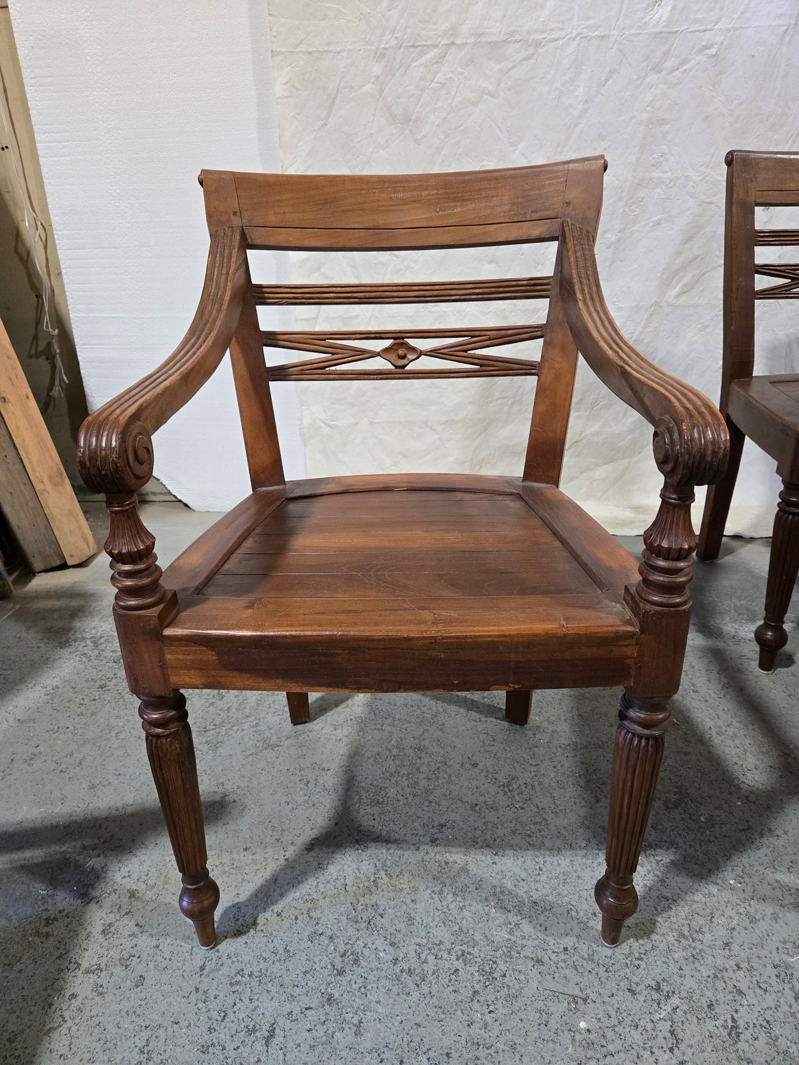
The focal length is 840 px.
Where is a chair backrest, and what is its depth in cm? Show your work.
Position in the image: (418, 229)
Edge pixels: (207, 204), (562, 315)
Size in the image = sqrt((562 - 207)^2 + (315 - 204)^2) = 372 px
Actual size ≈ 45.7 cm
Depth = focal length * actual size / size in the image = 840 * 45.7 / 372 = 103.2 cm
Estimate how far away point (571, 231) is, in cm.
100.1
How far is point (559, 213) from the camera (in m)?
1.013
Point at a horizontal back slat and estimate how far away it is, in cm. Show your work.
Position in the image: (406, 292)
Edge pixels: (255, 296), (551, 288)
Size in the image = sqrt((551 - 255)^2 + (296 - 288)^2) = 296 px
Actual size ≈ 37.3 cm
Depth = focal length * actual size / size in the image = 840 * 37.3 / 296 = 105.9 cm
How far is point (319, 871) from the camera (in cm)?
101.8
